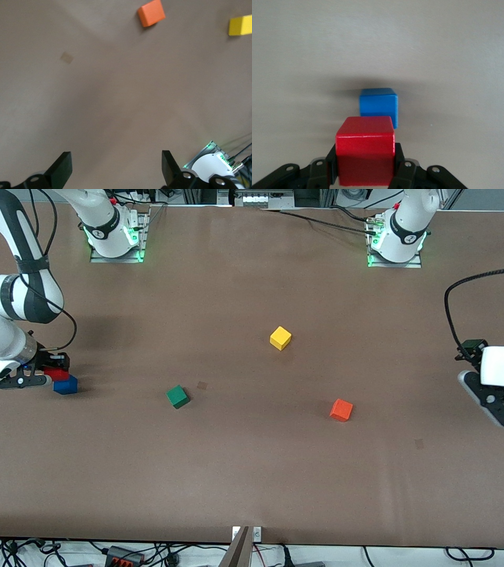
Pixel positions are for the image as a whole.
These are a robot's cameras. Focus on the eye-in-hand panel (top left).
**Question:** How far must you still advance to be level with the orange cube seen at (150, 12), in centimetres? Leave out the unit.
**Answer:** 24.2

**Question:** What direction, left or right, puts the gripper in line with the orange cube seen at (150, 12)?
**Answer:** right

